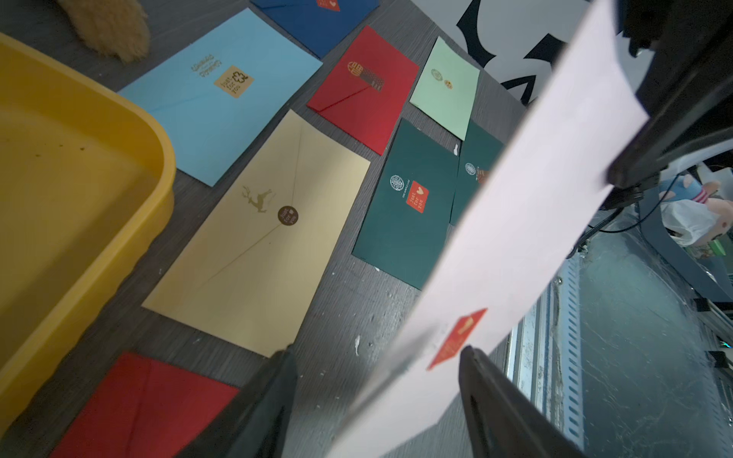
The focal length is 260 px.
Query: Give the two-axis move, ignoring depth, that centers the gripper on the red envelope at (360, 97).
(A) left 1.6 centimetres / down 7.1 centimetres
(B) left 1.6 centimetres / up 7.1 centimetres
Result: B
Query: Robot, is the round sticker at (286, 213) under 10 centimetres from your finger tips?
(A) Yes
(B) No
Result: B
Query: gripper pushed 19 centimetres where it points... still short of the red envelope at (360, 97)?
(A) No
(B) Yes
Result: B
